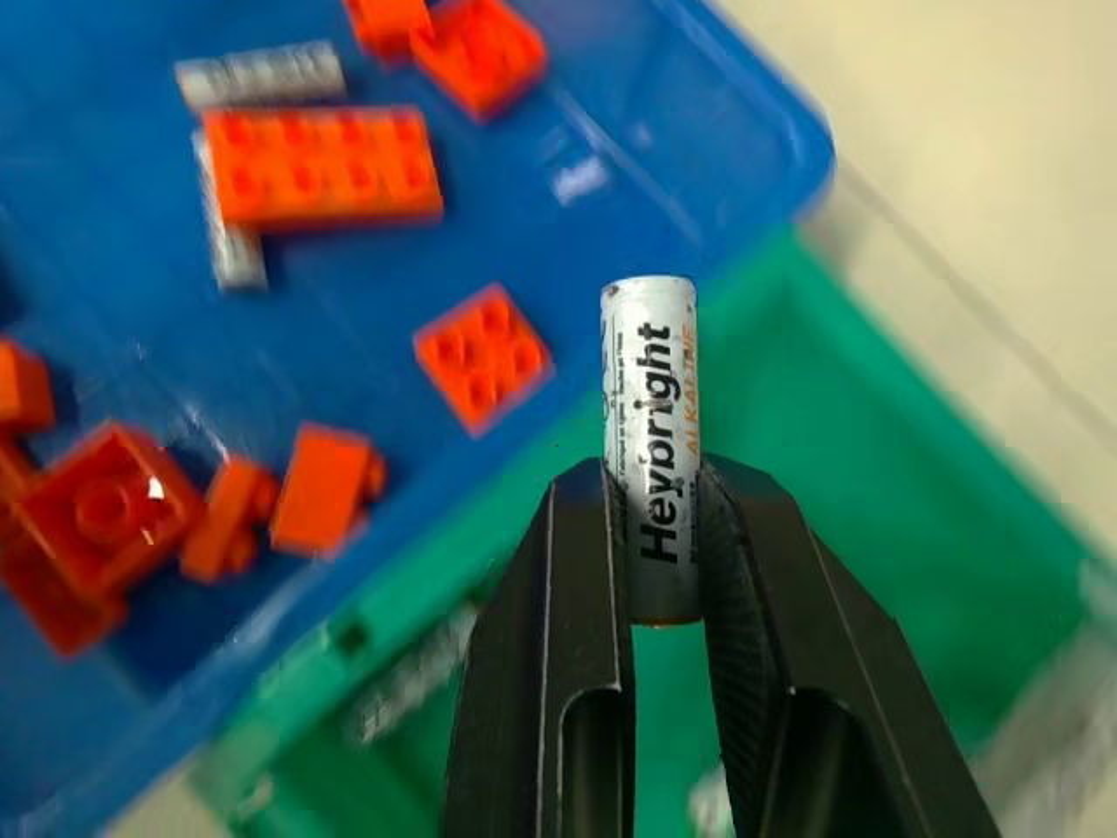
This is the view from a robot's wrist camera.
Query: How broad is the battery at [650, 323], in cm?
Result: 1.3 centimetres
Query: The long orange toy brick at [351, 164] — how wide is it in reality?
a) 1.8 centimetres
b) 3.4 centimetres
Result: b)
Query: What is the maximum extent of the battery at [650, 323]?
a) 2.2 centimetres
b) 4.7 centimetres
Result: b)
